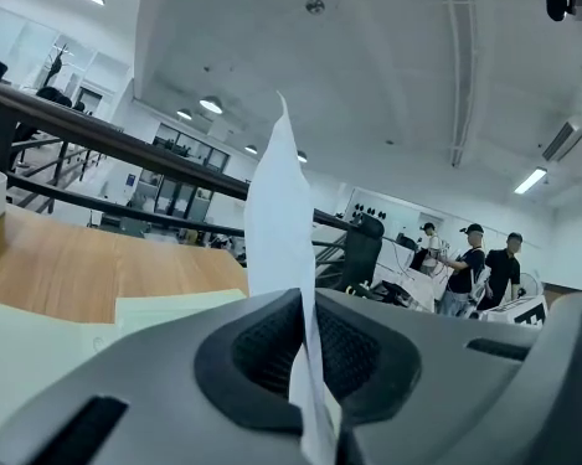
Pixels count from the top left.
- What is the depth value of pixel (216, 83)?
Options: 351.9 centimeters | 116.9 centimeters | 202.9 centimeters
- 351.9 centimeters
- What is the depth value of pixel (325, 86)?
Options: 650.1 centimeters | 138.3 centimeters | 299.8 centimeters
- 299.8 centimeters
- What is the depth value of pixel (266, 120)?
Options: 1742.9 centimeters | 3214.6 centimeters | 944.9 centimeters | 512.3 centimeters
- 512.3 centimeters
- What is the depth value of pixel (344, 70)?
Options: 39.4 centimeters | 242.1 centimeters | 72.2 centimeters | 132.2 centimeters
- 242.1 centimeters
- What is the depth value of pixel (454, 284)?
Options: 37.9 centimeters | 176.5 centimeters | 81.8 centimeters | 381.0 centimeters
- 176.5 centimeters
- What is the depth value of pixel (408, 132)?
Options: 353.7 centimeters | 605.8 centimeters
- 353.7 centimeters
